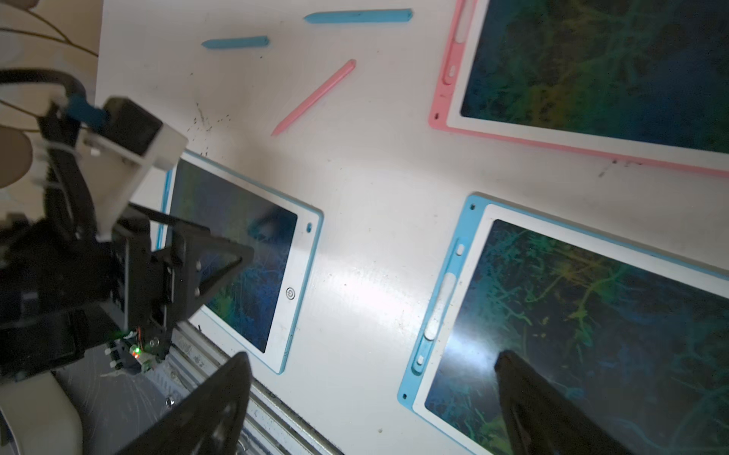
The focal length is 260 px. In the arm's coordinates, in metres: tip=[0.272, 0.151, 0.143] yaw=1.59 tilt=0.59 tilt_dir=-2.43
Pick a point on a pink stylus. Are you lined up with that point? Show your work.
Pink stylus: at (345, 70)
Going straight down, the gripper lands at: (432, 284)
Offset right in the image ≈ -0.084 m
Offset up in the image ≈ 0.188 m
Image right, in the arm's axes = (cos(yaw), sin(yaw)) = (cos(1.59), sin(1.59)) = (-0.019, 1.000)
Image up, in the arm's axes = (-sin(yaw), cos(yaw)) = (-1.000, -0.019)
Move = offset right × image right + offset up × image up = -0.084 × (-0.019, 1.000) + 0.188 × (-1.000, -0.019) = (-0.186, -0.088) m
Goal = tip + move = (0.272, 0.151) + (-0.186, -0.088) = (0.086, 0.063) m
Length of the move = √((-0.186)² + (-0.088)²) = 0.206 m
Lined up (within 0.02 m)? 0.206 ≥ 0.02, so no
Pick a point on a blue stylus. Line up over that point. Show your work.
Blue stylus: at (378, 14)
Going straight down, the gripper lands at: (432, 284)
Offset right in the image ≈ -0.051 m
Offset up in the image ≈ 0.227 m
Image right, in the arm's axes = (cos(yaw), sin(yaw)) = (cos(1.59), sin(1.59)) = (-0.019, 1.000)
Image up, in the arm's axes = (-sin(yaw), cos(yaw)) = (-1.000, -0.019)
Move = offset right × image right + offset up × image up = -0.051 × (-0.019, 1.000) + 0.227 × (-1.000, -0.019) = (-0.226, -0.055) m
Goal = tip + move = (0.272, 0.151) + (-0.226, -0.055) = (0.046, 0.096) m
Length of the move = √((-0.226)² + (-0.055)²) = 0.233 m
Already lined up (within 0.02 m)? 0.233 ≥ 0.02, so no
